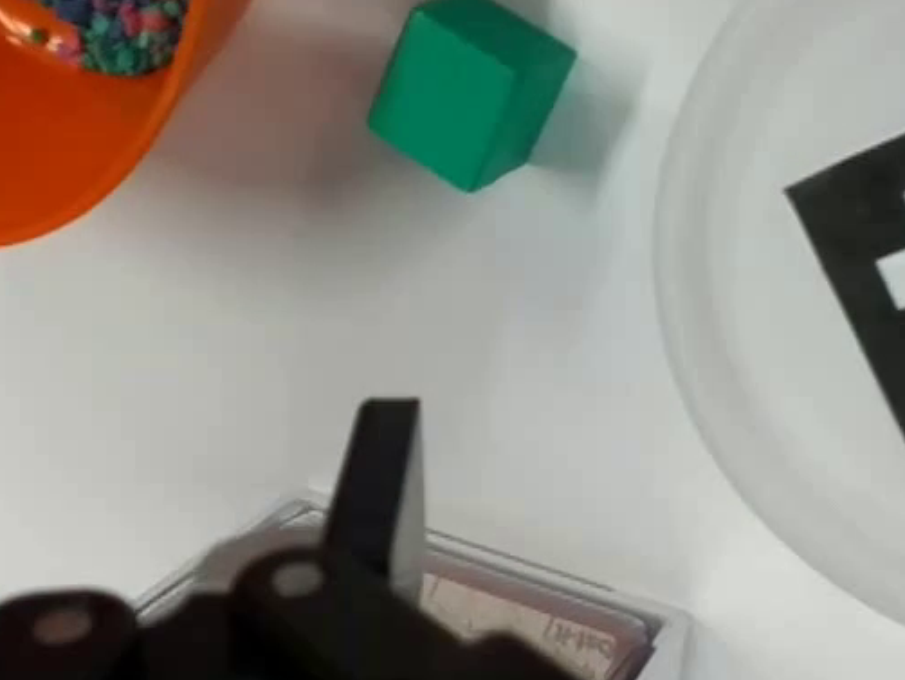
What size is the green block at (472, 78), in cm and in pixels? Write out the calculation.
Actual size ≈ 3.9 cm
Endpoints: (428, 168), (507, 10)
Size in pixels = √((507 - 428)² + (168 - 10)²) = 177 px
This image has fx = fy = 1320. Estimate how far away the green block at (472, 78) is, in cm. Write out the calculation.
Distance from the camera = focal length × actual size / size in pixels = 1320 × 3.9 / 177 = 29.1 cm
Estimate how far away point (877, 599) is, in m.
0.213
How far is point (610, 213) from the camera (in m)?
0.301
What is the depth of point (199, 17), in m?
0.259
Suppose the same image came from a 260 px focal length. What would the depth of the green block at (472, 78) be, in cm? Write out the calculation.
Distance from the camera = focal length × actual size / size in pixels = 260 × 3.9 / 177 = 5.7 cm
